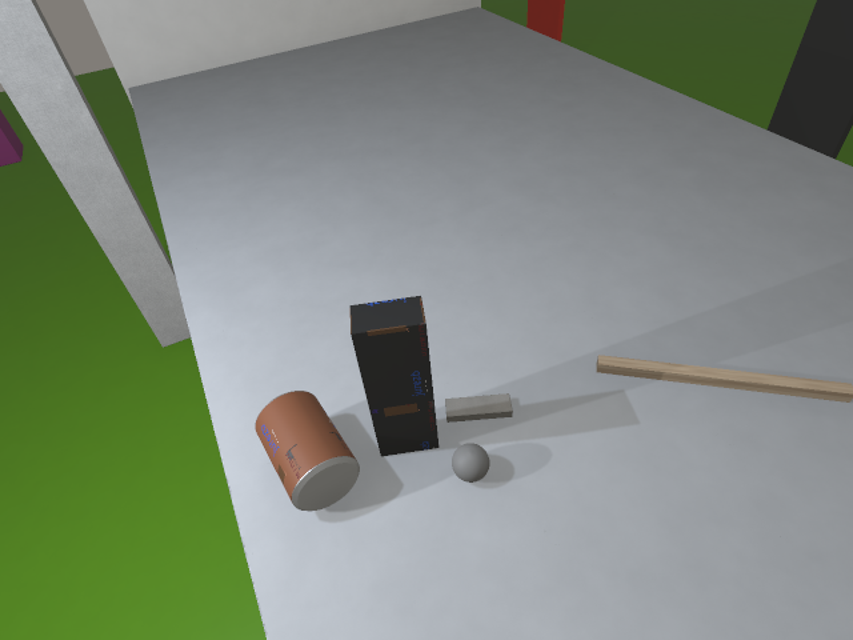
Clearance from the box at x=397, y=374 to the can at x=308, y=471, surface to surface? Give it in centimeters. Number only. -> 3.0
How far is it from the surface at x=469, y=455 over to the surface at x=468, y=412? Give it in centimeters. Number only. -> 7.7
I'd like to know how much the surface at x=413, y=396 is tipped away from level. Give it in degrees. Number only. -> 90
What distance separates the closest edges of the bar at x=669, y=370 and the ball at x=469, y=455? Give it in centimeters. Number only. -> 18.8
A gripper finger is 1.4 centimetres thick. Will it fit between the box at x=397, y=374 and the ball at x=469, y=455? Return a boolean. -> True
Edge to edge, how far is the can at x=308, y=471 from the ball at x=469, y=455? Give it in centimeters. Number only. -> 9.6
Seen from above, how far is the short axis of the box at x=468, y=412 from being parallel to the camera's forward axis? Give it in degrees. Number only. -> 3
